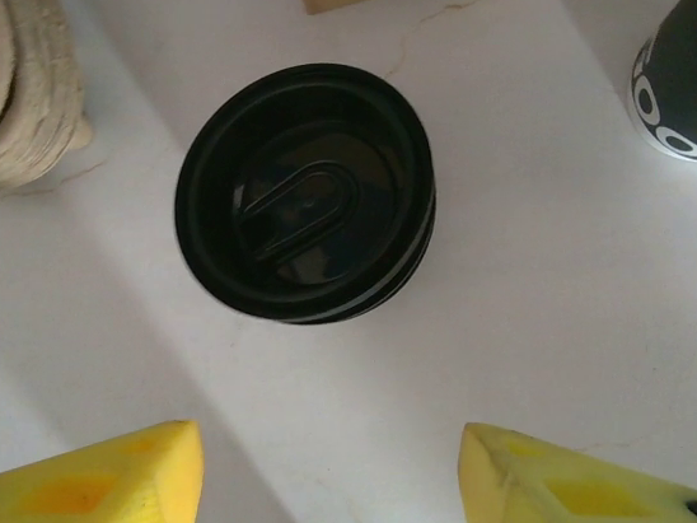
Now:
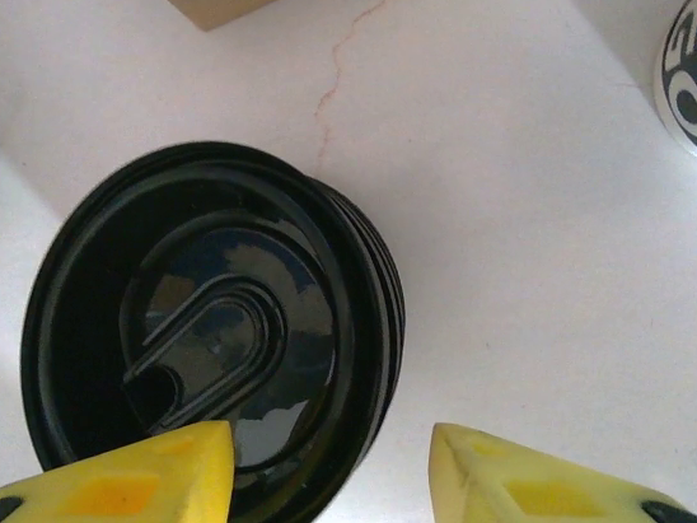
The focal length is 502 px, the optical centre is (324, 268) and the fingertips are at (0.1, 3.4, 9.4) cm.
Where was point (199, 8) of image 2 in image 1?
out of view
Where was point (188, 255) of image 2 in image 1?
[296, 146]
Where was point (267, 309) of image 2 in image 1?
[350, 184]
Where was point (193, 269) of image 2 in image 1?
[299, 155]
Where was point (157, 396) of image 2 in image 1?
[261, 232]
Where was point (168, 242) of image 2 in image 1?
[283, 134]
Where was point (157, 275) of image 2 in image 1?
[269, 158]
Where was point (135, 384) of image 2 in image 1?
[247, 224]
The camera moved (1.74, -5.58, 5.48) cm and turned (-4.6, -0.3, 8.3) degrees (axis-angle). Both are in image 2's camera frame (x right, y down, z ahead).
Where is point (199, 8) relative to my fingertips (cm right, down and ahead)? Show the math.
In image 1: out of view, so can't triangulate
Depth by eye ~ 15.6 cm
Right of the camera = (x - centre x) * depth / focal length = (199 - 324) * 15.6 / 502 = -3.9 cm
Down from the camera = (y - centre y) * depth / focal length = (8 - 268) * 15.6 / 502 = -8.1 cm
Offset = (right, down, depth) - fingertips = (-3.9, -8.1, 15.6) - (0.1, 3.4, 9.4) = (-4.0, -11.5, 6.2) cm
Would the fingertips close on that exact spot? no
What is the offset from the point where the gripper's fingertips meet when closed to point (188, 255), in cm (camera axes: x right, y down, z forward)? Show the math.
In image 1: (296, 146)
Lens distortion: small
Without the rotation = (296, 146) rotated by (4.6, 0.3, -8.3) degrees = (277, 108)
Shift in y = 108 - 255 = -147 px
Pixels from centre = 108 - 268 = -160 px
Depth = (focal length * move down - pixels from centre * move ahead) / shift = (502 * (-5.58) - (-160) * 5.48) / (-147) = (-2801.16 - (-876.8)) / (-147) = -1924.36 / (-147) = 13.1 cm
Right of the camera = (x - centre x) * depth / focal length = (188 - 324) * 13.1 / 502 = -3.5 cm
Down from the camera = (y - centre y) * depth / focal length = (255 - 268) * 13.1 / 502 = -0.3 cm
Offset = (right, down, depth) - fingertips = (-3.5, -0.3, 13.1) - (0.1, 3.4, 9.4) = (-3.6, -3.7, 3.7) cm
Would the fingertips close on that exact spot? no
